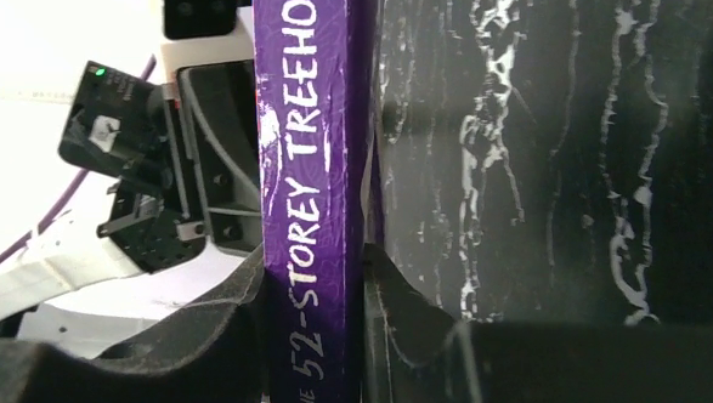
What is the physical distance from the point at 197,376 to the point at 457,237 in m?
0.297

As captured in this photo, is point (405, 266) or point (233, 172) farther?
point (405, 266)

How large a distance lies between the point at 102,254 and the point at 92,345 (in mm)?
160

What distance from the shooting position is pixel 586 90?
0.229 meters

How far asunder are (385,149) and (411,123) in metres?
0.062

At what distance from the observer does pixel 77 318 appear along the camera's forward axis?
0.521m

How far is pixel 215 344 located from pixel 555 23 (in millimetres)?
234

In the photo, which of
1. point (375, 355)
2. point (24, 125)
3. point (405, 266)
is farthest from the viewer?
point (24, 125)

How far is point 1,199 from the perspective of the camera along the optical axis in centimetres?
78.1

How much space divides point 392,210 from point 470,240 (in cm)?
14.3

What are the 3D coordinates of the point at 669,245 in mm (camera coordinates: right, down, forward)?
(110, 15, 186)

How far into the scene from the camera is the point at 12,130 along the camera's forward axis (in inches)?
30.59

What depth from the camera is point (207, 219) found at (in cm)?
28.9

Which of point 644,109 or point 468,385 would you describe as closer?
point 468,385

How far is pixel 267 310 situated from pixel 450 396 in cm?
7.3

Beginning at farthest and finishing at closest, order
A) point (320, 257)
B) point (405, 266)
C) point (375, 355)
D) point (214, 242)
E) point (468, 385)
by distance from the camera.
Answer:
point (405, 266), point (214, 242), point (320, 257), point (375, 355), point (468, 385)

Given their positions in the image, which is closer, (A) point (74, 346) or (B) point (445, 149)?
(B) point (445, 149)

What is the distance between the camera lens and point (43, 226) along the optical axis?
0.419 meters

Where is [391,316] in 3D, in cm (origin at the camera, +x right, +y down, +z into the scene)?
(0.6, 1.9, 8.9)

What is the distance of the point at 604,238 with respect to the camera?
0.217 m

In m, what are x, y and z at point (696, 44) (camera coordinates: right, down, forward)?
(0.114, -0.053, 0.176)

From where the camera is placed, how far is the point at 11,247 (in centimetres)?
41.0

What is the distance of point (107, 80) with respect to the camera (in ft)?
1.070
